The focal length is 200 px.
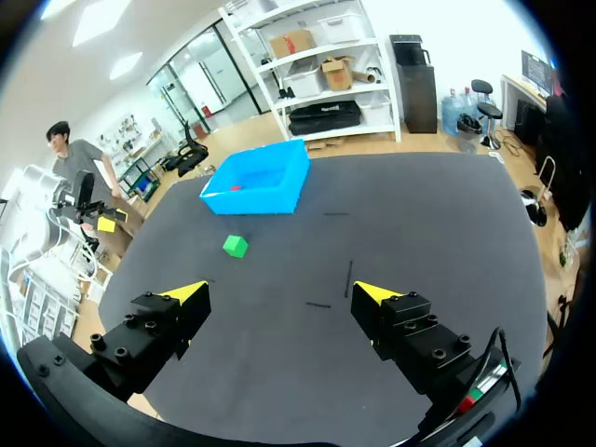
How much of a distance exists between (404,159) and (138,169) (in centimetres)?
485.4

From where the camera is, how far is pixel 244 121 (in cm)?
359.0

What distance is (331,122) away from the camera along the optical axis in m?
1.67

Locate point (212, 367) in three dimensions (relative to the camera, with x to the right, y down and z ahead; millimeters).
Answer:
(-118, 239, 229)

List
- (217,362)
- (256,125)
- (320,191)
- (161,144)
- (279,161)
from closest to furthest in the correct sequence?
(217,362)
(320,191)
(279,161)
(256,125)
(161,144)

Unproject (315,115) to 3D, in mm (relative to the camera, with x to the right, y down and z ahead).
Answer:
(269, -987, 1717)

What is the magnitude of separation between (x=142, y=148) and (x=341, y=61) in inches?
180.14

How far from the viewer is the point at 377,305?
79mm

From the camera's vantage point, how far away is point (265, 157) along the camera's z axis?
0.49 m

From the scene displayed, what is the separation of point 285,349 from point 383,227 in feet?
0.77

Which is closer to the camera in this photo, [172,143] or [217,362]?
[217,362]

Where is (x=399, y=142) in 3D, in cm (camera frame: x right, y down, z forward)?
(101.9, -68.6, 150.2)

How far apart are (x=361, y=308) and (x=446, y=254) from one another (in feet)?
0.73

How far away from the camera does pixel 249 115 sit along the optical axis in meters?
3.55

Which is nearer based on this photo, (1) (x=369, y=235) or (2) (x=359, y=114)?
(1) (x=369, y=235)

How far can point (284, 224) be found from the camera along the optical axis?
37.8 centimetres

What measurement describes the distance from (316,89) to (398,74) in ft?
2.81

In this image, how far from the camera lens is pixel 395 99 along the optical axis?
4.103 feet

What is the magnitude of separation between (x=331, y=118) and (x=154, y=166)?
404.3 centimetres

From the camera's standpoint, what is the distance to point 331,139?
1823 mm

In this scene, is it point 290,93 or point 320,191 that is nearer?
point 320,191

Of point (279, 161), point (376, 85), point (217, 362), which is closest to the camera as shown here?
point (217, 362)

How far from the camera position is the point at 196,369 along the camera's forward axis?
0.23 metres
